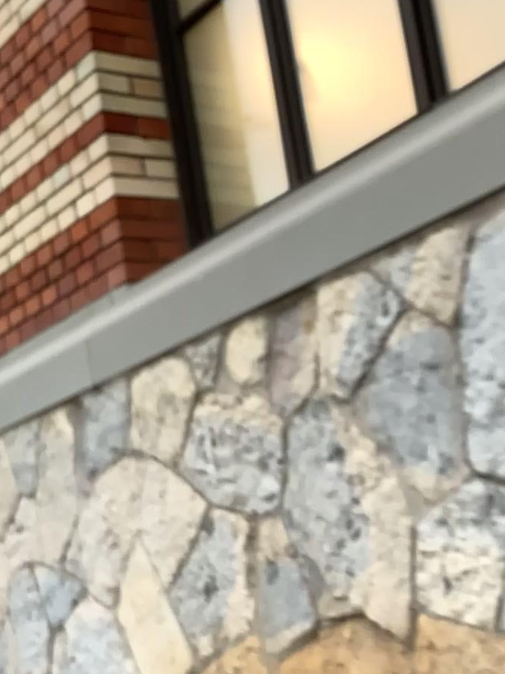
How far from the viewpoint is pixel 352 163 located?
114 inches

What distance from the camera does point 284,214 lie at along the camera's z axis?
305cm

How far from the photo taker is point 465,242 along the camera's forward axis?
250cm

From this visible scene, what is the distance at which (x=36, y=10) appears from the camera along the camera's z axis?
14.3 feet

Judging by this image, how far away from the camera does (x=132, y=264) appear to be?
12.9ft

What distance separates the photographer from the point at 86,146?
4.14m

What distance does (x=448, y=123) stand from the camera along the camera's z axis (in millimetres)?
2595

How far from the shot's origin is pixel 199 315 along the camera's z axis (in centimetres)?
332

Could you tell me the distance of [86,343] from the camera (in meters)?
3.82
